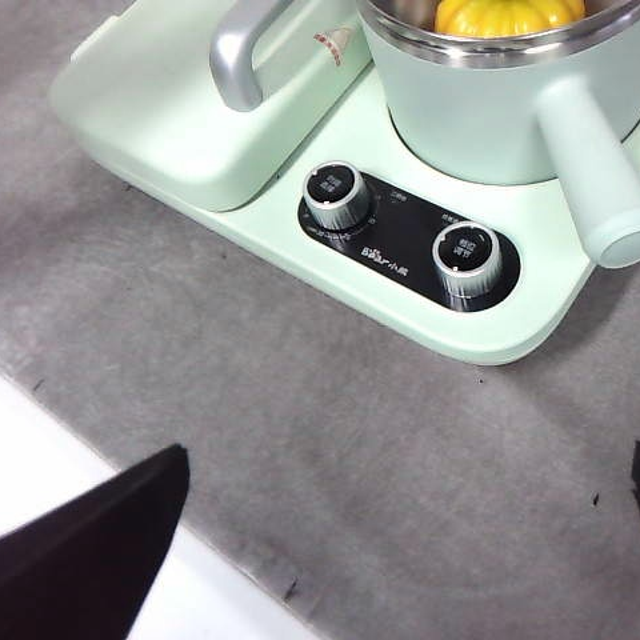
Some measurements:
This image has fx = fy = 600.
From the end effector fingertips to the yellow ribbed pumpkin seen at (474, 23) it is 10.6 inches.
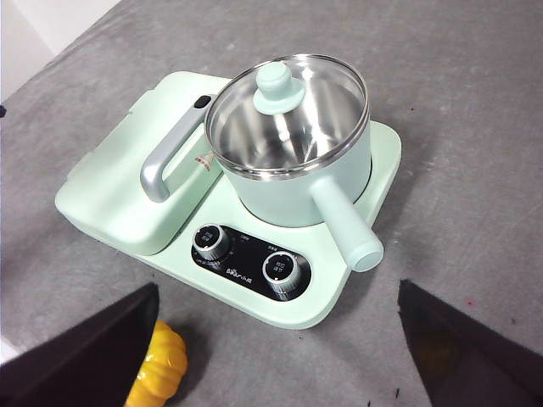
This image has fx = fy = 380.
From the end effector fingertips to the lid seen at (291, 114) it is 9.9 inches.
